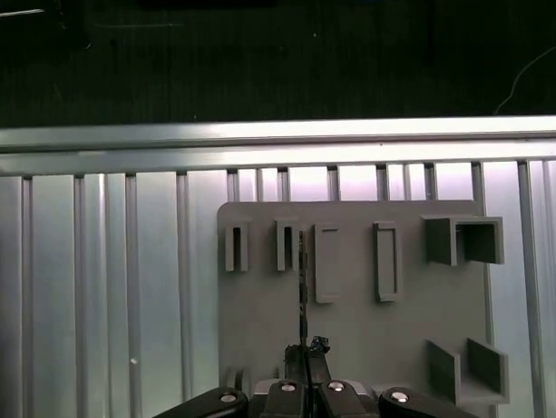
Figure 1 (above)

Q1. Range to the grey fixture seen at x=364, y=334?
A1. 10.7 inches

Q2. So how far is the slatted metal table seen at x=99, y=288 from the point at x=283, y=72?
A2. 38.4 inches

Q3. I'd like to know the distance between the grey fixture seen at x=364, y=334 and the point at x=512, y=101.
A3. 47.2 inches

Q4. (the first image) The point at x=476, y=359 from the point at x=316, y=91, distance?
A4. 38.2 inches

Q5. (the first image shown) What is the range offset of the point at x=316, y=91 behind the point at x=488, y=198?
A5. 32.3 inches

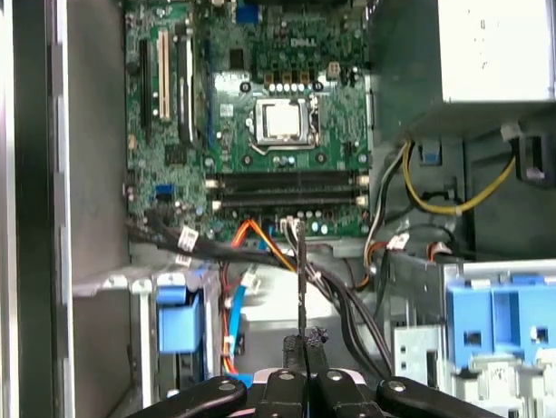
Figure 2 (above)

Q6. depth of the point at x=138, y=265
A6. 14.3 inches

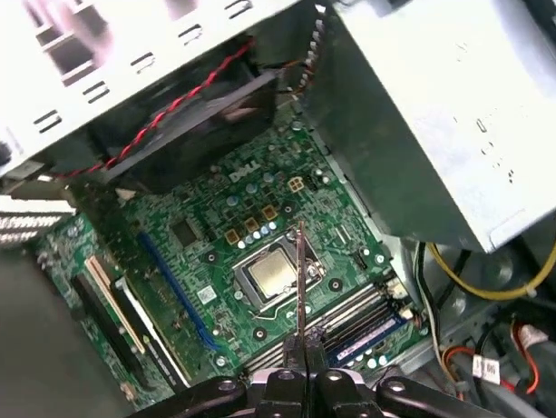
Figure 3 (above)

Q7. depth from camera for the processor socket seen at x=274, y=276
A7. 11.6 inches

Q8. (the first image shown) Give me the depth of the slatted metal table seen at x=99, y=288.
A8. 10.7 inches

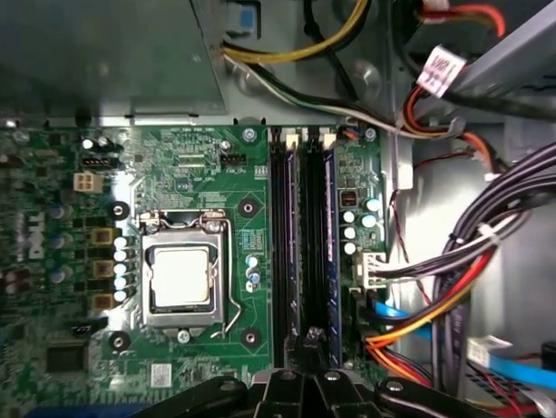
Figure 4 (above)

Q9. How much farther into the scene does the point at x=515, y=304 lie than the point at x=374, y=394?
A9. 5.5 inches

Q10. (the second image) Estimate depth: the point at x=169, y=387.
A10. 8.7 inches

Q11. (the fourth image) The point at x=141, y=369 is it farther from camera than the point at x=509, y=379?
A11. yes

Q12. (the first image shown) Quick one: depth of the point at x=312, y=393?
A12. 4.6 inches

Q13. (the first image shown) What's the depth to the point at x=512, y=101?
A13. 45.0 inches

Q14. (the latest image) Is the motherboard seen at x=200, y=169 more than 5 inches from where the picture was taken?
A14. yes

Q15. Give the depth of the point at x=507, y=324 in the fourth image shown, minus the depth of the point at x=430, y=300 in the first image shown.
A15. -1.6 inches

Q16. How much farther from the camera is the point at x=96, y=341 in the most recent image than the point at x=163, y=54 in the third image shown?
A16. 2.4 inches

